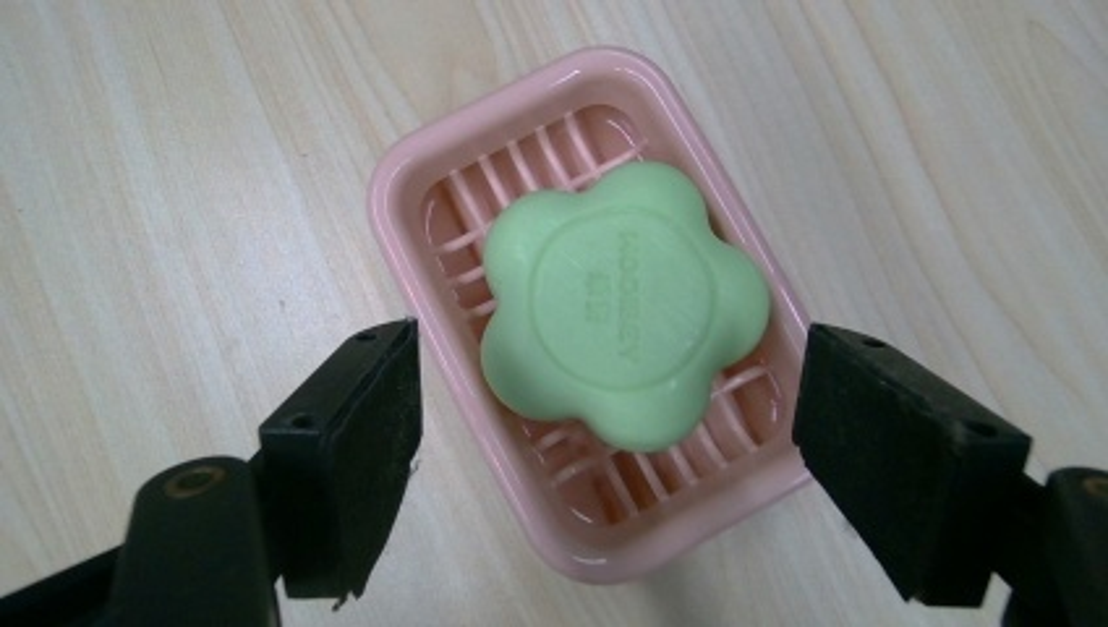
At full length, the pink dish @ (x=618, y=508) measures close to 120 millimetres.
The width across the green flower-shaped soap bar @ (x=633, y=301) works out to 56 millimetres.
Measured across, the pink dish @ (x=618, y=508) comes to 84 millimetres.
